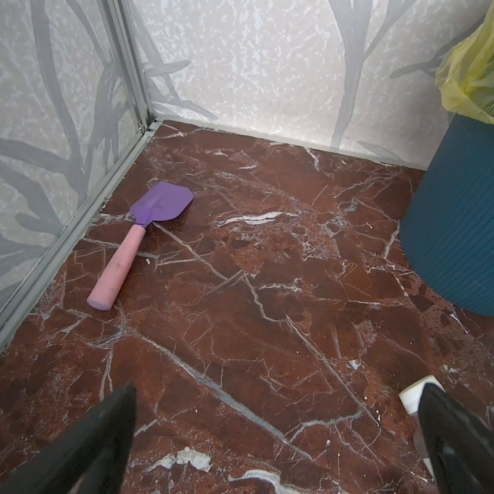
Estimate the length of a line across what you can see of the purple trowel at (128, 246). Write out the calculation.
True span ≈ 19.4 cm
Endpoints: (87, 301), (175, 185)
Span in pixels = sqrt((175 - 87)^2 + (301 - 185)^2) = 146 px
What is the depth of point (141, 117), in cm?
55.9
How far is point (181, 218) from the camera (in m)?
0.415
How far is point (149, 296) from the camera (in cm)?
34.2
